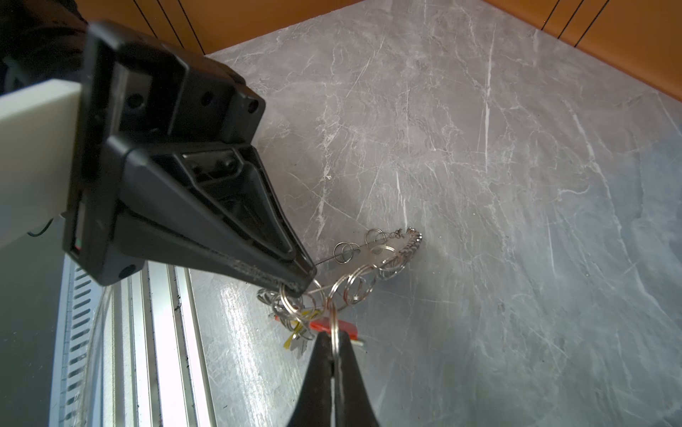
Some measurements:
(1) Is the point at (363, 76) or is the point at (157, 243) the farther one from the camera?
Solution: My answer is the point at (363, 76).
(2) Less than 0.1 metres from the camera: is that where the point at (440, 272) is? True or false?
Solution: False
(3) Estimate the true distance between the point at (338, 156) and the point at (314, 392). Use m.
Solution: Close to 0.300 metres.
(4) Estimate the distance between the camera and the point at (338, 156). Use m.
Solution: It's roughly 0.342 metres from the lens.
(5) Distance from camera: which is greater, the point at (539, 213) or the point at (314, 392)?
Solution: The point at (539, 213), by depth.
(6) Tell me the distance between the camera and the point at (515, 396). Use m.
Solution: The depth is 0.201 metres.
